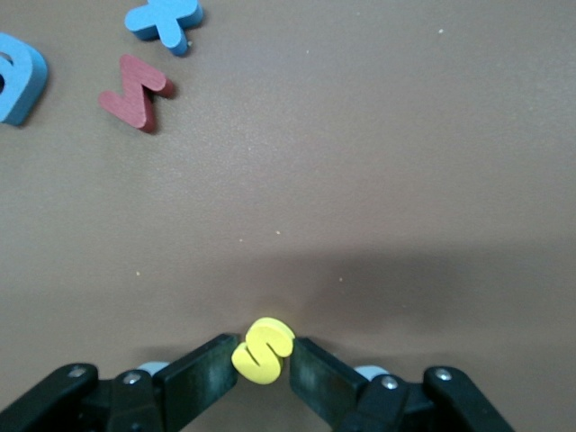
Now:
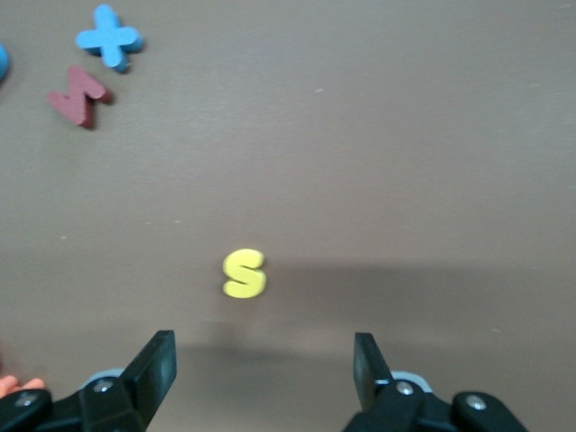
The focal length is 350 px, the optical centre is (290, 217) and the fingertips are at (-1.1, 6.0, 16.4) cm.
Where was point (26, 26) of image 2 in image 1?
[64, 21]
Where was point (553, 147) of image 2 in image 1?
out of view
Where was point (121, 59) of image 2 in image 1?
[182, 37]
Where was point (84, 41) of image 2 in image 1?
[134, 22]
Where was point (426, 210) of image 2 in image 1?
out of view
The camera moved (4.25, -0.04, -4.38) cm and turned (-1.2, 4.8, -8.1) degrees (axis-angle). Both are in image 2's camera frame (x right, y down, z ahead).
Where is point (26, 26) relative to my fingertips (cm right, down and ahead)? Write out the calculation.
Same point in image 1: (64, 21)
Lens distortion: small
Without the rotation = (64, 21) rotated by (1.2, -4.8, 8.1) degrees = (50, -35)
Shift in y = -35 − 26 = -61 px
Pixels from centre = -35 − 217 = -252 px
Depth = (focal length × move down − pixels from centre × move ahead) ÷ shift = (350 × (-0.04) − (-252) × (-4.38)) ÷ (-61) = (-14 − 1103.76) ÷ (-61) = -1117.76 ÷ (-61) = 18.3 cm
Right of the camera ≈ -14.0 cm
Down from the camera ≈ -10.1 cm
Offset = (right, down, depth) − fingertips = (-14.0, -10.1, 18.3) − (-1.1, 6.0, 16.4) = (-12.9, -16.1, 1.9) cm
Is that point where the fingertips would close? no
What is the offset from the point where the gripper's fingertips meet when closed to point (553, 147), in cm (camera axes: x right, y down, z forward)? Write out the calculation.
Same point in image 1: out of view, so can't triangulate
Depth by eye ≈ 18.2 cm
Right of the camera ≈ 13.9 cm
Down from the camera ≈ -3.7 cm
Offset = (right, down, depth) − fingertips = (13.9, -3.7, 18.2) − (-1.1, 6.0, 16.4) = (15.0, -9.7, 1.8) cm
Is that point where the fingertips would close? no
